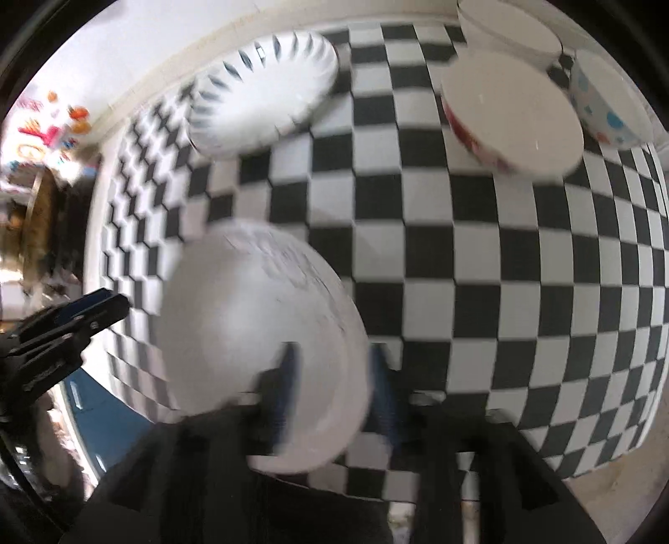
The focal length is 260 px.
i need the depth for the plate at (259, 96)
(in millimeters)
Answer: 215 mm
Okay, the spot at (512, 153) versus the big white bowl at (259, 334): which one's closer to the camera?
Answer: the spot at (512, 153)
The plate at (259, 96) from the spot at (260, 301), distance (millimeters)?
Answer: 216 mm
From the camera's point of view, which is nearer: the desk at (480, 268) or the spot at (201, 349)?
Answer: the desk at (480, 268)
Say the depth of the spot at (246, 187). (in millimeters)
Answer: 223 mm
The spot at (260, 301) is how far from the camera (millimeters)?
Answer: 209 mm
Distance of the desk at (480, 268) relative to the big white bowl at (259, 334) (millimeters)?
Answer: 185 mm
Next, the distance between the spot at (201, 349) and the spot at (373, 120). (in millimeters)
Answer: 263 mm
